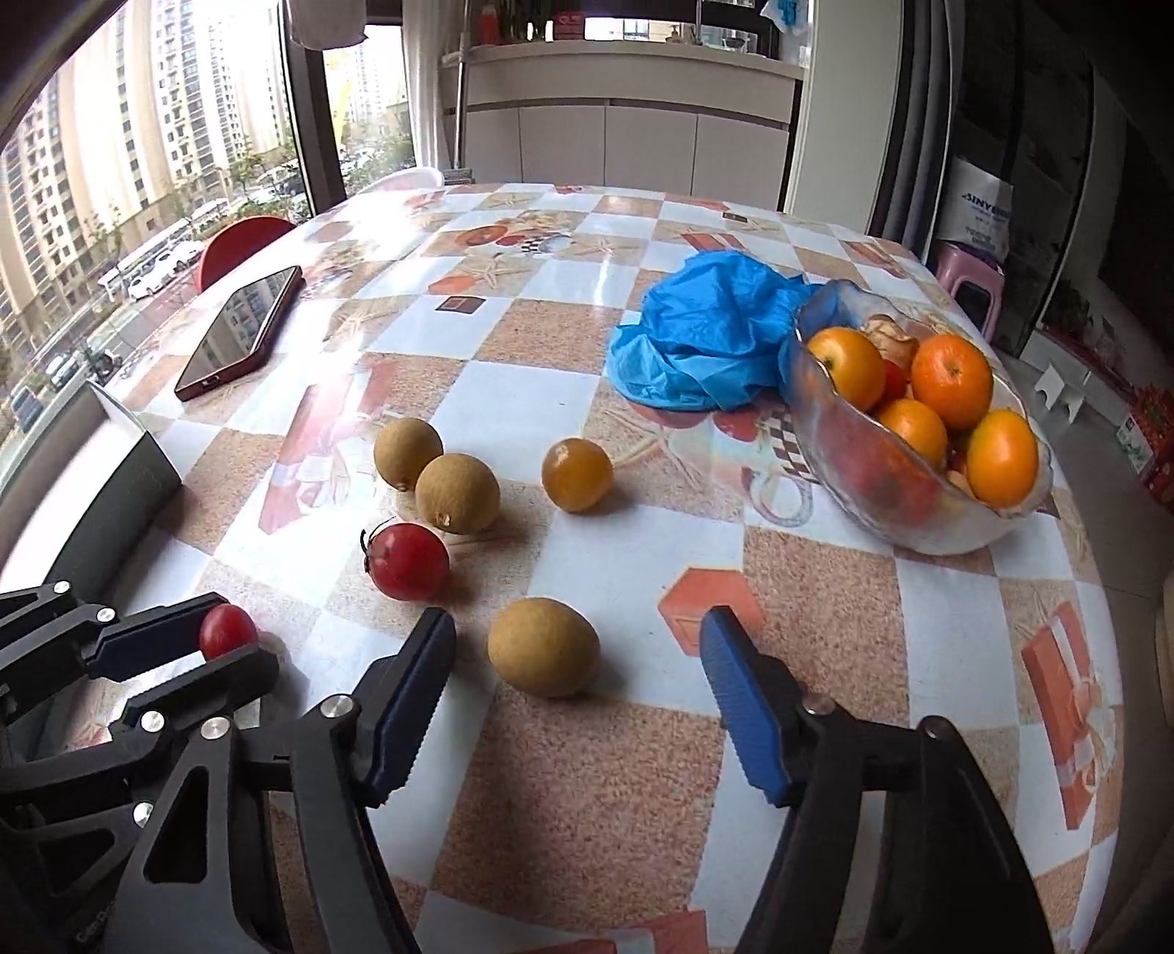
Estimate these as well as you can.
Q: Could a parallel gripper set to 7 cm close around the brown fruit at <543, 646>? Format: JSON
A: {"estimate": true}
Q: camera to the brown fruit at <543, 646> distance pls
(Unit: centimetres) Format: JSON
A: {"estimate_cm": 10.0}
